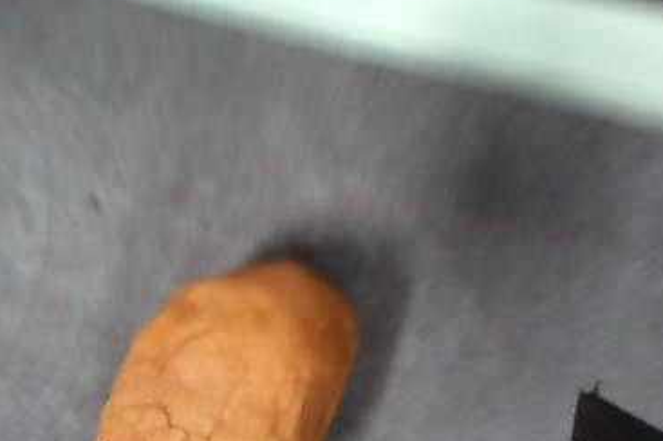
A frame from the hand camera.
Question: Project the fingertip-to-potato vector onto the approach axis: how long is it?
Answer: I'd say 6.0 cm.

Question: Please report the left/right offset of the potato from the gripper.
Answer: Around 1.0 cm left.

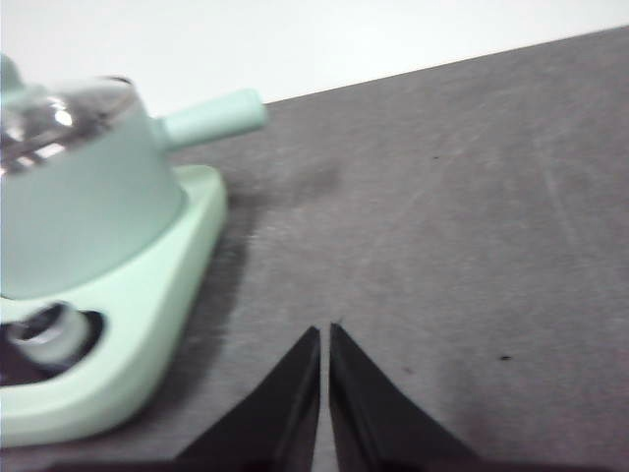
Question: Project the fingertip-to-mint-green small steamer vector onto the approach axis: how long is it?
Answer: I'd say 16.7 cm.

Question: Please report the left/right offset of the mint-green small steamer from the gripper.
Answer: Around 13.8 cm left.

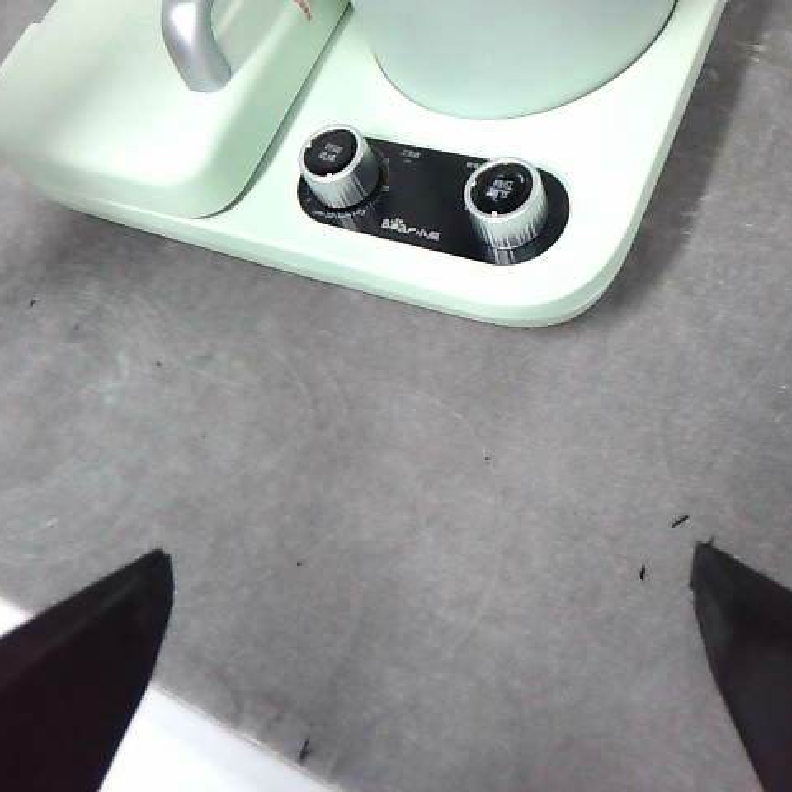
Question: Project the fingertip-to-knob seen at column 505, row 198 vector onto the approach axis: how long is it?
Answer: I'd say 21.1 cm.

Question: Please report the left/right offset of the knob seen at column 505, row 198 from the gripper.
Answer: Around 3.1 cm right.

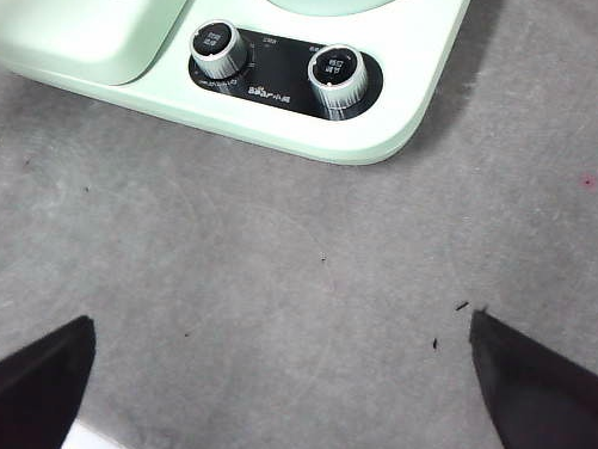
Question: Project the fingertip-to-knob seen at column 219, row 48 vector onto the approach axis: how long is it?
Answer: I'd say 24.8 cm.

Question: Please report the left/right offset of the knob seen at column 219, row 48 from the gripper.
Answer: Around 3.9 cm left.

